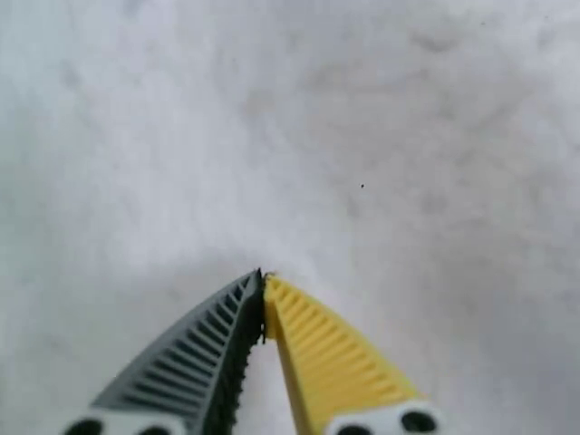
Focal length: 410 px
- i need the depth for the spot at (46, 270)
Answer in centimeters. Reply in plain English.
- 15 centimetres, roughly.
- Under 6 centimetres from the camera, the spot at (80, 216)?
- no
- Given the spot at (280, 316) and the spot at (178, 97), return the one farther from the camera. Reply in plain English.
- The spot at (178, 97) is deeper.
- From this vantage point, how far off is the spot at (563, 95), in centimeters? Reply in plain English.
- About 14 centimetres.
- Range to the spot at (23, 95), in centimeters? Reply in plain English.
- Approximately 16 centimetres.
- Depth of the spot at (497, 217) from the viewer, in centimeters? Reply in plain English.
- It's about 14 centimetres away.
